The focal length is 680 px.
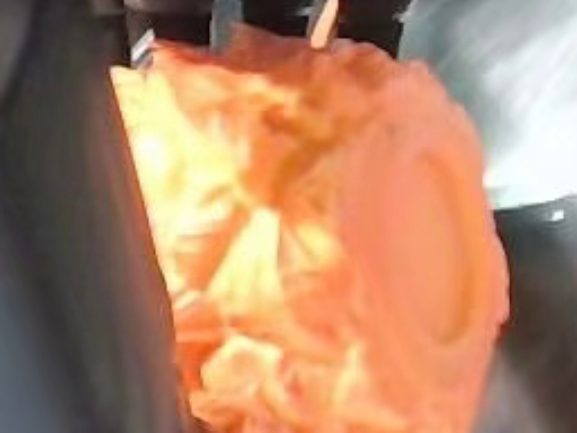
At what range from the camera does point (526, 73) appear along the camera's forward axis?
0.205 metres

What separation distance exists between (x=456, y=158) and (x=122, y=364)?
75mm

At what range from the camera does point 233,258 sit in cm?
10.1

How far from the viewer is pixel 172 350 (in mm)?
80

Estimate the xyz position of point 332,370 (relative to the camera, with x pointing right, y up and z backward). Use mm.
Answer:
(6, -21, -101)

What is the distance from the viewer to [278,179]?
0.103 m

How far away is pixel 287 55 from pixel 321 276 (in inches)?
1.56

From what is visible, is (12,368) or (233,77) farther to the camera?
(233,77)

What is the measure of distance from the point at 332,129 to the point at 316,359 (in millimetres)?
34

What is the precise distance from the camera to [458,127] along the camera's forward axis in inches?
4.90

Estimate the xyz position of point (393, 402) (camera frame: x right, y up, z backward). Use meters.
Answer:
(0.014, -0.026, -0.104)

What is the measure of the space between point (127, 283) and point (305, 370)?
4.1 cm

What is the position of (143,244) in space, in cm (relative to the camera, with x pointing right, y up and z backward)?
(-1.5, -0.3, -7.0)

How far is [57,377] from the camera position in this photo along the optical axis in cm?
6.3

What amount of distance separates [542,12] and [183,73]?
13.6cm

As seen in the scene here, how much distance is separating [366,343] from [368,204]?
0.066 ft

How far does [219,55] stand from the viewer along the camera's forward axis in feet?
0.396

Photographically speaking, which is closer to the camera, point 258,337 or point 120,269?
point 120,269

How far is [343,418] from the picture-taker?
0.103 meters

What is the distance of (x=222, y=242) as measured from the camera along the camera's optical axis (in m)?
0.102
